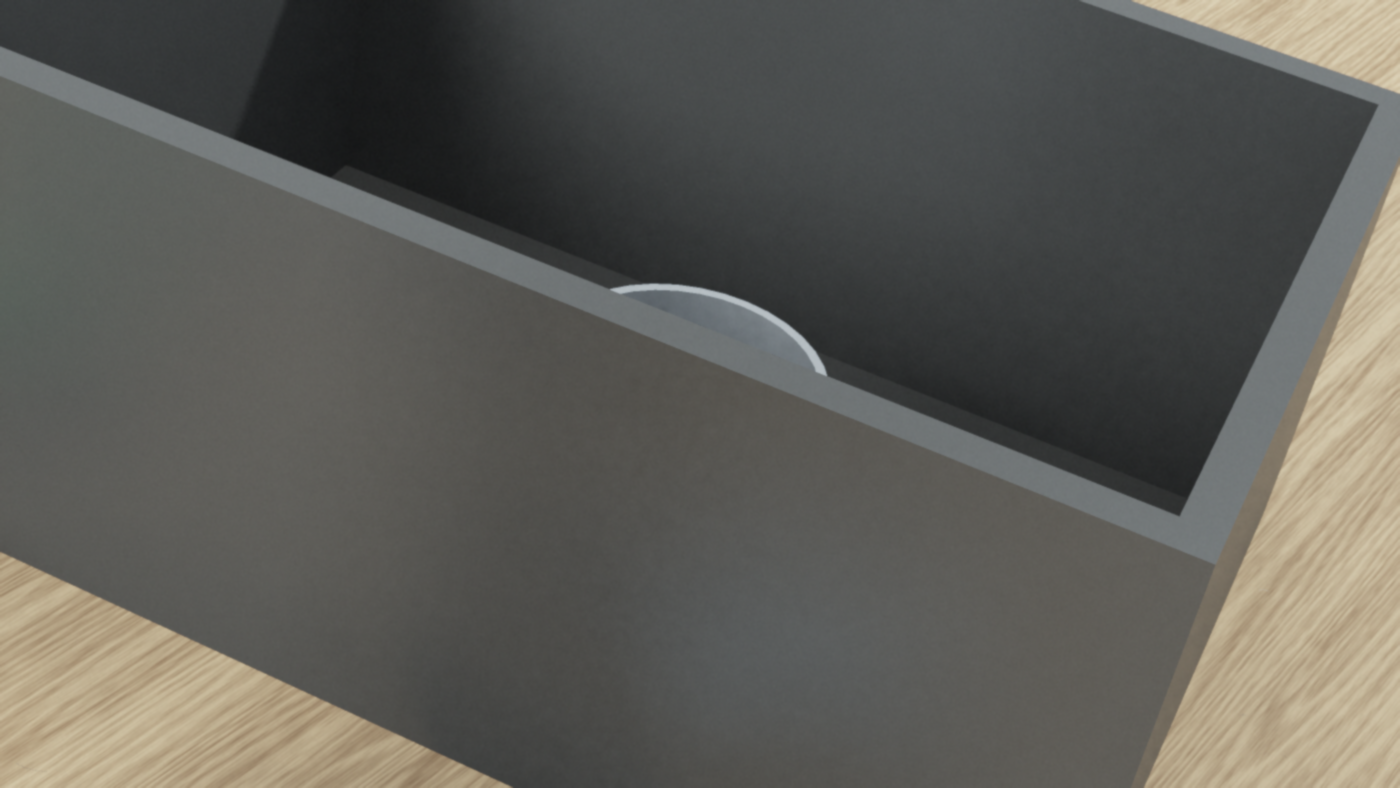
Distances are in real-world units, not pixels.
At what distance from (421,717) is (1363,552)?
348mm

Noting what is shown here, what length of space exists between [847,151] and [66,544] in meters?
0.29

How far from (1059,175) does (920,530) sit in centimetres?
25.3

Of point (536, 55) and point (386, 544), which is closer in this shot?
point (386, 544)

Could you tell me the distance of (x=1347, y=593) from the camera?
835mm

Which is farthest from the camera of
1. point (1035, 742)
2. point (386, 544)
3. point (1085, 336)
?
point (1085, 336)

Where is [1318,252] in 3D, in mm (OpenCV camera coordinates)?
(172, -39, 679)

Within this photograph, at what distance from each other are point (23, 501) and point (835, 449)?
27.3cm

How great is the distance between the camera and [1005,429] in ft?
2.87

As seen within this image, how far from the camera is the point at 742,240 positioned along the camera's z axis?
2.891 ft

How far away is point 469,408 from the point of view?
63.5 cm

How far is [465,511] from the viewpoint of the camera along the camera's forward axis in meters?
0.66

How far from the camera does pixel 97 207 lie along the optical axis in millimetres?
655

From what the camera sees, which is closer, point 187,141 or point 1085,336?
point 187,141

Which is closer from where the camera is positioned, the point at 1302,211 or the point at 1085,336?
the point at 1302,211

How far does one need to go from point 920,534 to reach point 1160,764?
19.9 centimetres

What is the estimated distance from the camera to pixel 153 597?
2.388 ft

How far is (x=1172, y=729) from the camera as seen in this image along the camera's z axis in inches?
30.21

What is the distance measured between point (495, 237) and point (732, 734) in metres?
0.31

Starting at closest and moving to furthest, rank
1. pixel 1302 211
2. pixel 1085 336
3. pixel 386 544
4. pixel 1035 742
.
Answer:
pixel 1035 742
pixel 386 544
pixel 1302 211
pixel 1085 336

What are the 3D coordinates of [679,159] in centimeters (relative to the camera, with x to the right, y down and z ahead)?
(-0.7, -8.4, 87.5)

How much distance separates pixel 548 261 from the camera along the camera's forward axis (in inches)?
35.88

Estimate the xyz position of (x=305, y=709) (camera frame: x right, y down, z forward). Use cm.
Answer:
(-11.5, 9.2, 71.6)
